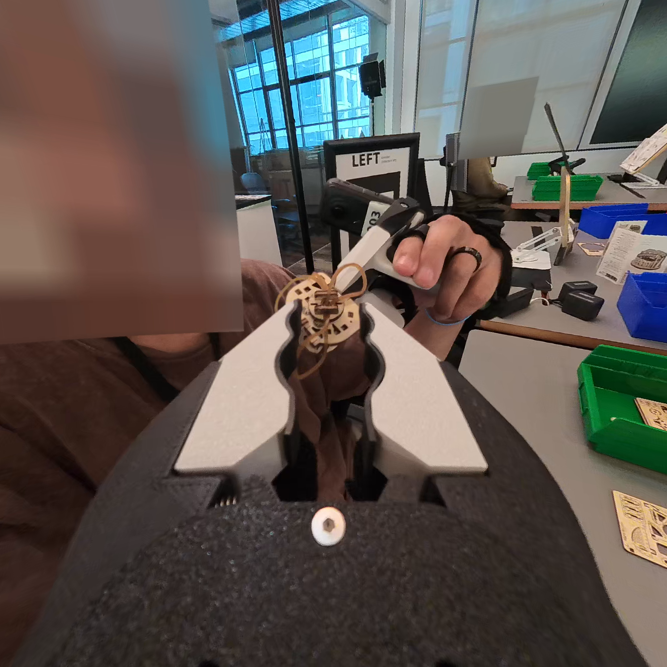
(1) farther from camera: the wooden model at (326, 317) or the spot at pixel (420, 3)?
(1) the wooden model at (326, 317) (2) the spot at pixel (420, 3)
Solution: 2
(2) How much distance separates the camera from the spot at pixel (458, 287)?
(1) 333 millimeters (2) 217 millimeters
Solution: 2
(3) Which of the spot at pixel (257, 237) or the spot at pixel (13, 587) is the shorter distance from the camera?
(1) the spot at pixel (257, 237) (2) the spot at pixel (13, 587)
Solution: 2
(4) Can you estimate how far the spot at pixel (420, 3) is from the wooden model at (326, 317)?
(1) 10968 millimeters (2) 3069 millimeters (3) 5802 millimeters
Solution: 3
(5) I need to know: is the spot at pixel (117, 421) nearer the camera than the spot at pixel (642, 14) is?
(1) No (2) Yes
Solution: 2
(6) Need depth of the spot at pixel (571, 595) from the camera.
(1) 11 millimeters (2) 22 millimeters (3) 45 millimeters
Solution: 3
(7) how far apart the spot at pixel (13, 587) and the spot at pixel (458, 287)
(1) 801 millimeters (2) 1696 millimeters (3) 179 millimeters (4) 378 millimeters
Solution: 4
(8) what is distance between the spot at pixel (257, 237) and the spot at pixel (571, 595)
(1) 1017 millimeters (2) 5022 millimeters (3) 2949 millimeters (4) 1732 millimeters
Solution: 3
